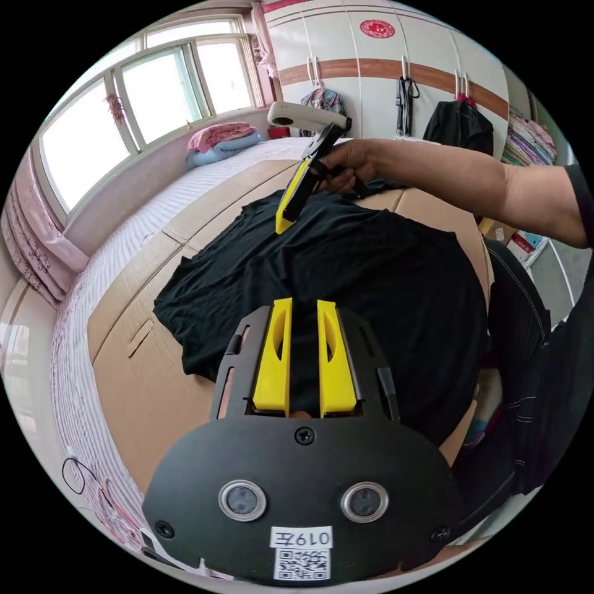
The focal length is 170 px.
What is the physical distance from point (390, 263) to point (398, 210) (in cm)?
25.4

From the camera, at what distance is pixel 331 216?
0.445 meters

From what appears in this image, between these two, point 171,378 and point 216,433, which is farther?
point 171,378

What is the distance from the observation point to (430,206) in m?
0.444

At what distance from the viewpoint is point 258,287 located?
35.4 cm

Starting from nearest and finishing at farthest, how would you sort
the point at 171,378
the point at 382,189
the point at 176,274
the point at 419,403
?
the point at 419,403, the point at 171,378, the point at 176,274, the point at 382,189

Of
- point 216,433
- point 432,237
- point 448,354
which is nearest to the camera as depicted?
point 216,433

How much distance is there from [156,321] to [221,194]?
65.7cm

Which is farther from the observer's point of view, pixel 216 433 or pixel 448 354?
pixel 448 354

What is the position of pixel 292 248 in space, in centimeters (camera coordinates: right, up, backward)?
(-1.3, 12.2, -39.4)

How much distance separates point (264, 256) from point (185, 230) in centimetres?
46.2

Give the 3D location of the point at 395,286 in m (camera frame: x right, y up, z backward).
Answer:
(0.187, 0.028, -0.306)

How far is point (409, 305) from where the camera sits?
283 mm

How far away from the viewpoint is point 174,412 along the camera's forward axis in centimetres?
24.3

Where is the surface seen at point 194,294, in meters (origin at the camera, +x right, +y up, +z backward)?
(-0.251, 0.014, -0.376)

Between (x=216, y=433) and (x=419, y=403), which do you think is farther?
(x=419, y=403)

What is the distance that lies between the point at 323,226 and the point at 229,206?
17.33 inches

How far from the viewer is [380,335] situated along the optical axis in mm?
267

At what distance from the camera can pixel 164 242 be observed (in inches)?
22.52

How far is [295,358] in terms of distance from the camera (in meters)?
0.270

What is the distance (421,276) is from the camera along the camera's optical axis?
307 millimetres

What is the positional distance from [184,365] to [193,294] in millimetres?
179

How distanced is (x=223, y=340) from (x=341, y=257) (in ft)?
0.962
